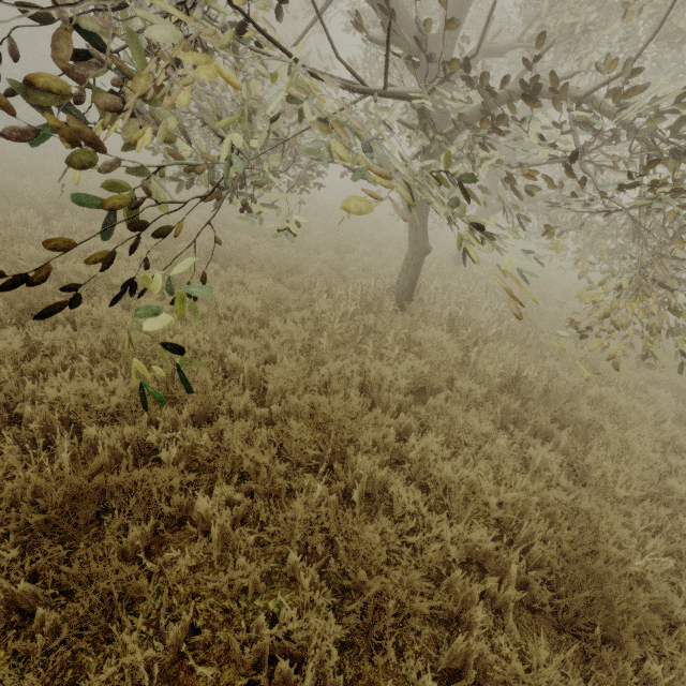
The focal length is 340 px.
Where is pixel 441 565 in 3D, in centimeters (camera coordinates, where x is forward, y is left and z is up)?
(293, -84, -190)

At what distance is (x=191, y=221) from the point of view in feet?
35.2

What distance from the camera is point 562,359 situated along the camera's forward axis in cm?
650

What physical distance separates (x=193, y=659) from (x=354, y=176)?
330 cm

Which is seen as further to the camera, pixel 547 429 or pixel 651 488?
pixel 547 429

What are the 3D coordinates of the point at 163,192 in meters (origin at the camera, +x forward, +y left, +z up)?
(2.03, 1.06, 0.89)

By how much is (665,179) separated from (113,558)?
554cm

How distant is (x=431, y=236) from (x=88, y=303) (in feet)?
48.5

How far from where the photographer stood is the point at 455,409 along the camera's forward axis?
3.88 metres

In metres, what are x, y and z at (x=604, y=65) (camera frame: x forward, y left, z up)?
(2.83, -2.16, 2.29)

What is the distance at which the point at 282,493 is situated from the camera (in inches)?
127

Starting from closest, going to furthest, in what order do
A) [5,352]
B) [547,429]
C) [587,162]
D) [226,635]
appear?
[226,635], [5,352], [587,162], [547,429]

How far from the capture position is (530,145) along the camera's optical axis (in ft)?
33.1

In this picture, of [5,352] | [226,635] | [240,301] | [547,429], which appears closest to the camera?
[226,635]

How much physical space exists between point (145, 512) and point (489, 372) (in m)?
4.59

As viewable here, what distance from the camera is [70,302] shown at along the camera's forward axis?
1800 millimetres

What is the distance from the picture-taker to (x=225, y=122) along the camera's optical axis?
2031mm

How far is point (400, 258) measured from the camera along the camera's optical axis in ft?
36.4

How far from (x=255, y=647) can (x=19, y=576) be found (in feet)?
5.05

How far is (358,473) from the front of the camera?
11.0ft

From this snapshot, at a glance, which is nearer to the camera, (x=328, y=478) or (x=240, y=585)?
(x=240, y=585)

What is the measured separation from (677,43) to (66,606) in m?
10.6
